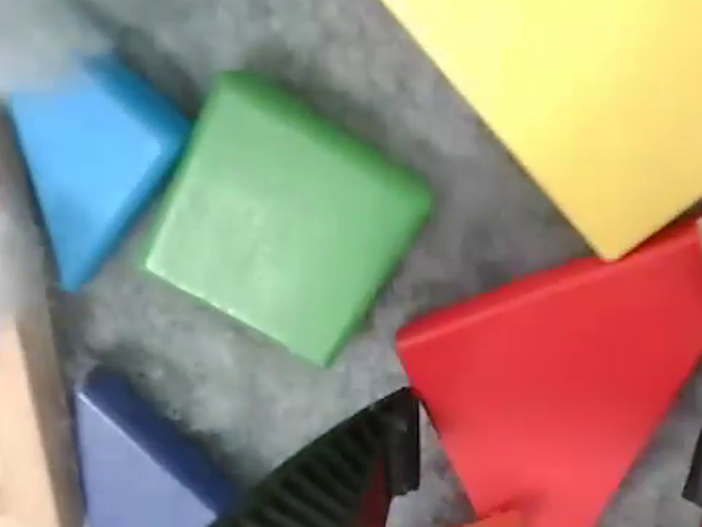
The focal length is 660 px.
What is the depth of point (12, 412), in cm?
12.2
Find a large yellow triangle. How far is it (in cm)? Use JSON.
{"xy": [644, 59], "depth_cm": 9.9}
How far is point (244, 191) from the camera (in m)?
0.103
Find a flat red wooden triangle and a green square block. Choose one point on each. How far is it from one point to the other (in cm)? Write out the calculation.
Flat red wooden triangle: pixel (571, 378), depth ≈ 12.1 cm
Green square block: pixel (285, 234), depth ≈ 10.6 cm
Difference in the image plane ≈ 5.5 cm
Depth difference = 12.1 - 10.6 = 1.5 cm
Distance = √(difference in the image plane² + depth difference²) = √(5.5² + 1.5²) = 5.7 cm
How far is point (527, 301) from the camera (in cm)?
11.4
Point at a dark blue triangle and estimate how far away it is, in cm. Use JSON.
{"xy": [133, 486], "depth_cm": 12.9}
